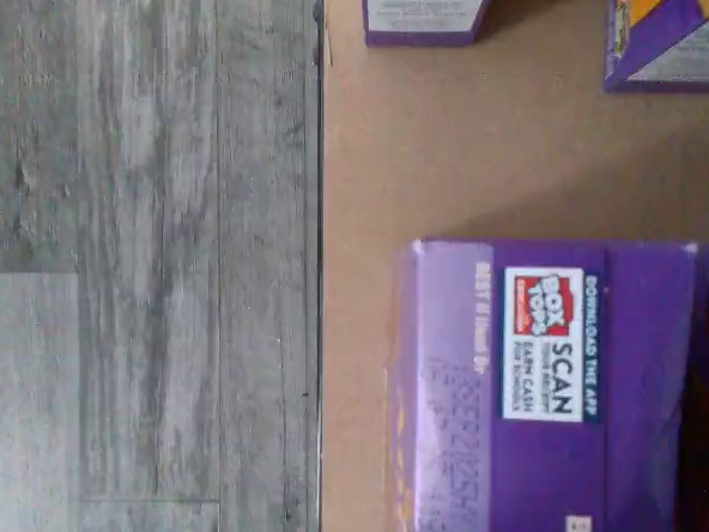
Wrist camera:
Depth to the spot at pixel (676, 176), please. Reply in plain English.
31.5 centimeters, roughly.
Tell me which of the spot at pixel (537, 369) and the spot at pixel (19, 109) is more distant from the lens. Reply in plain English.
Looks like the spot at pixel (19, 109).
Compute the norm of the vector from the spot at pixel (537, 369) to the spot at pixel (19, 109). Reply in plain English.
About 36.3 centimeters, straight-line.
Depth check: is the spot at pixel (359, 412) in front of the spot at pixel (231, 4) from the camera's point of view?
yep
how about the spot at pixel (264, 71), is it farther than 20 centimeters from the camera
yep
quick q: the spot at pixel (696, 237) under 70 centimeters from the cam?
yep
how far between the spot at pixel (696, 237) and the spot at pixel (231, 4)
Reply in plain English.
roughly 26.1 centimeters
what's the real distance the spot at pixel (264, 71) to the spot at pixel (676, 176)
Reply in plain English.
About 21.4 centimeters, straight-line.
